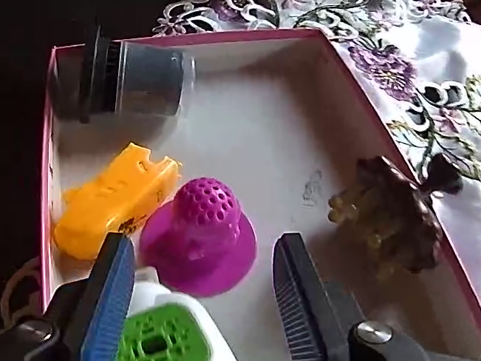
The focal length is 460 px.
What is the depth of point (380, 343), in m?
0.072
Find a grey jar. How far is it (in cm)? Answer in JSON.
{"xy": [132, 83], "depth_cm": 25.1}
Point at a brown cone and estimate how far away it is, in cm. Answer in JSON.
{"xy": [391, 222], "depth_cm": 18.5}
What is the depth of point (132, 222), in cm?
21.6
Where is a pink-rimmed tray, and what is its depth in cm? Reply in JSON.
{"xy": [47, 170], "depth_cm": 21.9}
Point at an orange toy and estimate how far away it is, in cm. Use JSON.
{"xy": [114, 200], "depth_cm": 20.9}
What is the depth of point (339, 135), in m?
0.281
